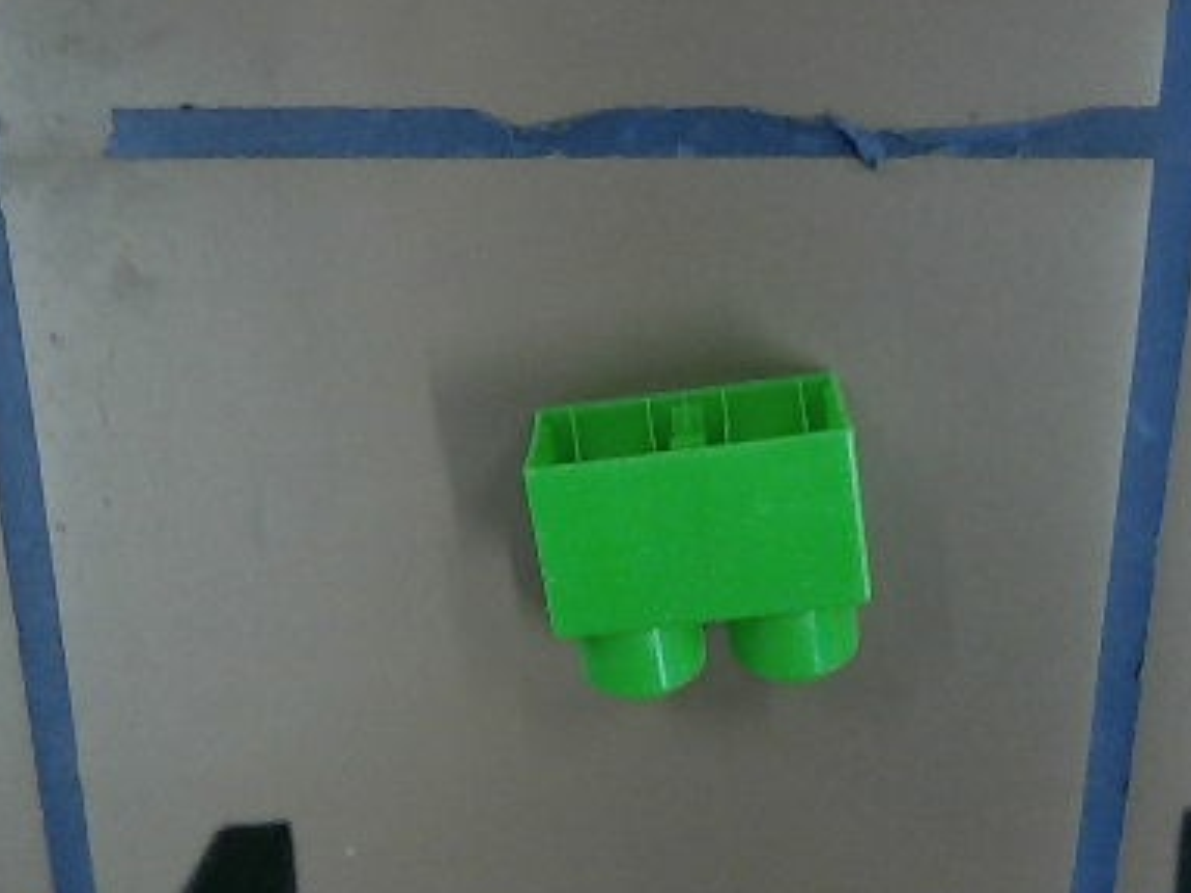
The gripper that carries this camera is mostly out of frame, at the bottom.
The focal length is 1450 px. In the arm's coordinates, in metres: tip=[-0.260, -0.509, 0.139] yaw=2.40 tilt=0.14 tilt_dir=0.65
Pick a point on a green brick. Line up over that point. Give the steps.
Green brick: pixel (695, 549)
Where the gripper would land: (700, 487)
Gap right in the image: about -0.001 m
Gap up in the image: about -0.013 m
Image right, in the arm's axes = (cos(yaw), sin(yaw)) = (cos(2.40), sin(2.40)) = (-0.737, 0.675)
Image up, in the arm's axes = (-sin(yaw), cos(yaw)) = (-0.675, -0.737)
Move = gap right * image right + gap up * image up = -0.001 * (-0.737, 0.675) + (-0.013) * (-0.675, -0.737) = (0.010, 0.009) m
New position = tip + move = (-0.260, -0.509) + (0.010, 0.009) = (-0.250, -0.500) m
Length of the move = sqrt(0.010^2 + 0.009^2) = 0.013 m
Lined up before the move (within 0.02 m)? 0.013 < 0.02, so yes
